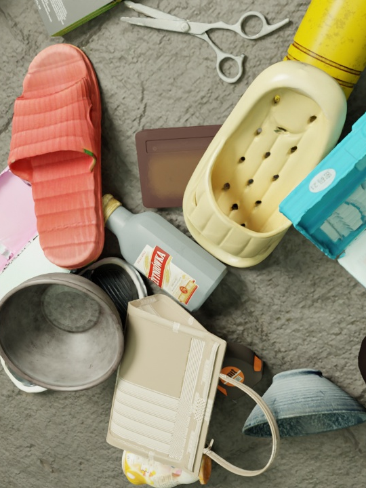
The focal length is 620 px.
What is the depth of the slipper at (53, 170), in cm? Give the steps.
Opposite edges: (54, 44), (60, 267)
Real span parallel to the image plane ≈ 24.2 cm
Apparent span = √((60 - 54)² + (267 - 44)²) = 223 px
Distance from the camera = focal length · real span / apparent span = 620 · 24.2 / 223 = 67.3 cm
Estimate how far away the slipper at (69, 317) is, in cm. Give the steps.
Opposite edges: (3, 297), (145, 296)
Real span parallel to the image plane ≈ 17.9 cm
Apparent span = √((145 - 3)² + (297 - 296)²) = 142 px
Distance from the camera = focal length · real span / apparent span = 620 · 17.9 / 142 = 78.2 cm
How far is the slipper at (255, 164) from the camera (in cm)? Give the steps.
Opposite edges: (314, 66), (210, 253)
Real span parallel to the image plane ≈ 20.0 cm
Apparent span = √((314 - 210)² + (253 - 66)²) = 214 px
Distance from the camera = focal length · real span / apparent span = 620 · 20.0 / 214 = 57.9 cm
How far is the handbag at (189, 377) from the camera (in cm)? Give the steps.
Opposite edges: (165, 295), (165, 465)
Real span parallel to the image plane ≈ 18.2 cm
Apparent span = 465 - 295 = 170 px
Distance from the camera = focal length · real span / apparent span = 620 · 18.2 / 170 = 66.4 cm
